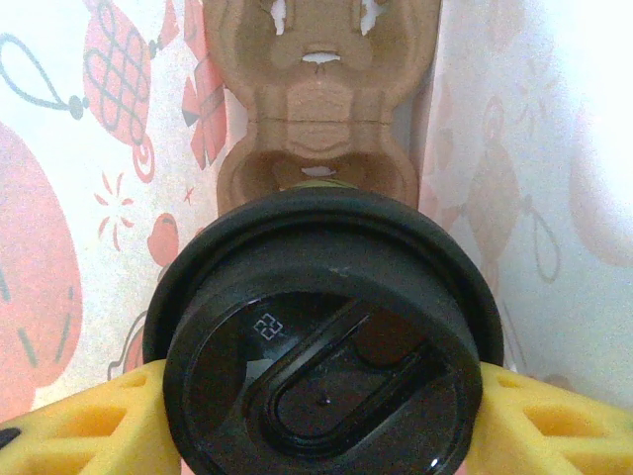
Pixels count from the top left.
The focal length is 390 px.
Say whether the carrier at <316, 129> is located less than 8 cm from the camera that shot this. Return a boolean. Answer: False
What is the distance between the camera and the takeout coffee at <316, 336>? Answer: I'd estimate 7.8 cm.
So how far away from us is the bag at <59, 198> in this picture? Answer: I'd say 9.0 cm.
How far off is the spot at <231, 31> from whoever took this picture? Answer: It's roughly 17.7 cm from the lens.
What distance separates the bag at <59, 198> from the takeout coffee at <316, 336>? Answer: About 6.8 cm apart.
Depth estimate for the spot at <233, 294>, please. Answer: That's 7.1 cm.
